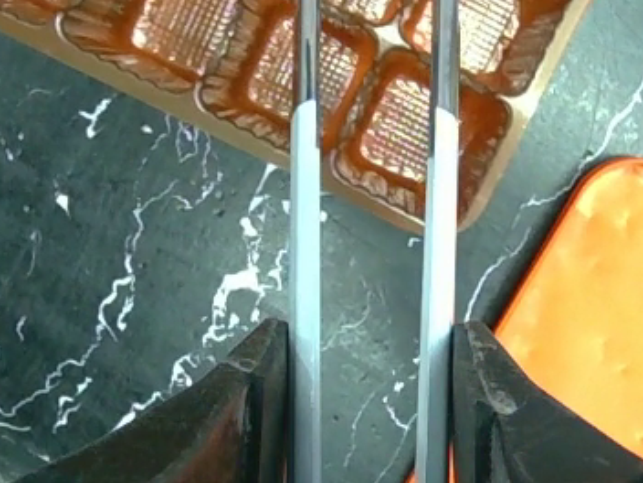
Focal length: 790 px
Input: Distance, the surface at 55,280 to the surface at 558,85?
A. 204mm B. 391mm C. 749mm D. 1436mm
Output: A. 204mm
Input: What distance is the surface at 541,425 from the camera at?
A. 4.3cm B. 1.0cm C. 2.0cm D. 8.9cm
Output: D. 8.9cm
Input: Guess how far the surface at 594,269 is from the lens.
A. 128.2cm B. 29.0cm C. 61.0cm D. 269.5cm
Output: B. 29.0cm
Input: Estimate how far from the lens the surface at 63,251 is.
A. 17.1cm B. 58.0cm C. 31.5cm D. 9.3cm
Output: C. 31.5cm
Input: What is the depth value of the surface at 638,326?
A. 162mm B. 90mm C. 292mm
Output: C. 292mm
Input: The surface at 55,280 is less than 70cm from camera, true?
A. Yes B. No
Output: A. Yes
